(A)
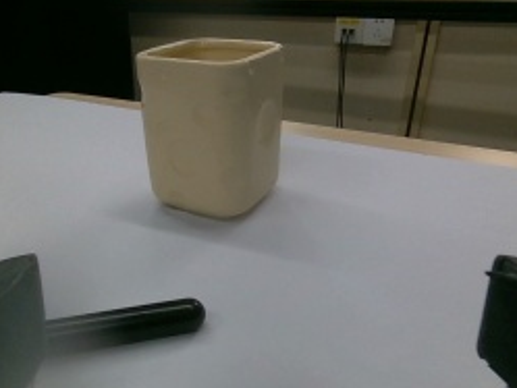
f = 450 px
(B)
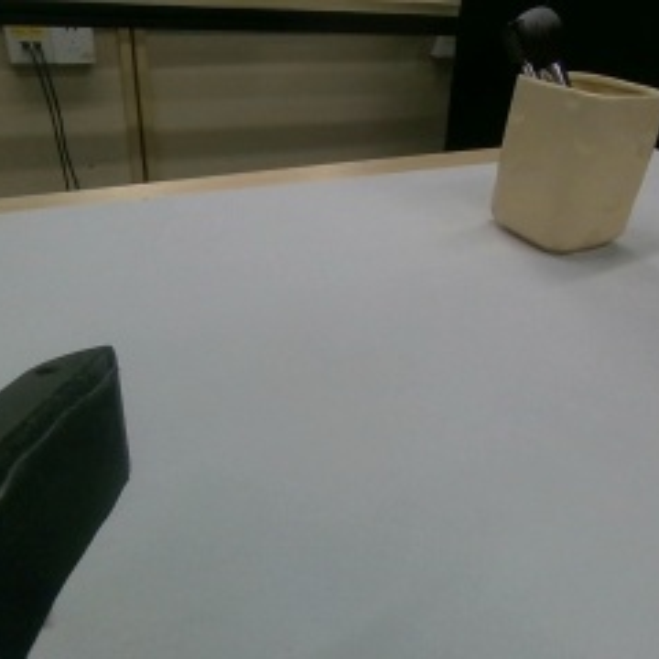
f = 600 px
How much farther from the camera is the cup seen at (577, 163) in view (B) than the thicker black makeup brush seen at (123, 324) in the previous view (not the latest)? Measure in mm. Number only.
165
